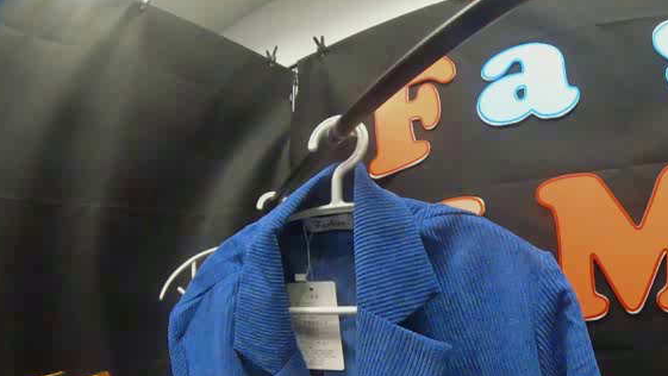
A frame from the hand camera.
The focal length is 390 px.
[request] Compute the depth of the white tag at (314, 325) in camera coordinates. Answer in cm. Round it. Leave out the unit.
[reply] 36
[request] Would you say the surface at (434, 129) sits under 130 centimeters away from the camera? Return a boolean.
[reply] true
[request] I want to know how far the surface at (666, 58) is from the camera. Answer in cm. Round it. Leave out the unit.
[reply] 57
[request] I'd like the distance from the camera to the surface at (584, 235). Answer in cm. Round it. Leave out the unit.
[reply] 62
[request] In terms of depth, which comes first from the camera: the surface at (469, 125) or the surface at (267, 331)?
[reply] surface at (267, 331)
[request] distance from the white tag at (314, 325) to the surface at (469, 125)? Answer in cm. Round it. Leave out the unit.
[reply] 72
